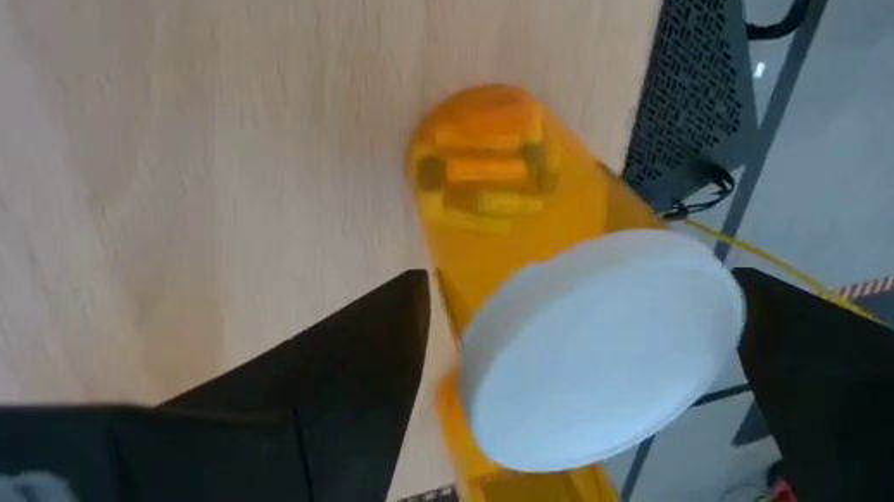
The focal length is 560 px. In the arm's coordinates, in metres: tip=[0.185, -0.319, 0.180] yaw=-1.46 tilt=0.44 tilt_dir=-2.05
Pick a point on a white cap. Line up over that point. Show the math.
White cap: at (603, 335)
Where the gripper would land: (577, 288)
Offset right in the image ≈ -0.011 m (as if seen from straight overhead; perspective puts the point's pixel right of the landing spot)
Offset up in the image ≈ 0.018 m (as if seen from straight overhead; perspective puts the point's pixel below the landing spot)
Image right, in the arm's axes = (cos(yaw), sin(yaw)) = (cos(-1.46), sin(-1.46)) = (0.111, -0.994)
Image up, in the arm's axes = (-sin(yaw), cos(yaw)) = (0.994, 0.111)
Move = offset right × image right + offset up × image up = -0.011 × (0.111, -0.994) + 0.018 × (0.994, 0.111) = (0.017, 0.013) m
New position = tip + move = (0.185, -0.319) + (0.017, 0.013) = (0.202, -0.306) m
Length of the move = √(0.017² + 0.013²) = 0.021 m
Lined up already (within 0.02 m)? 0.021 ≥ 0.02, so no
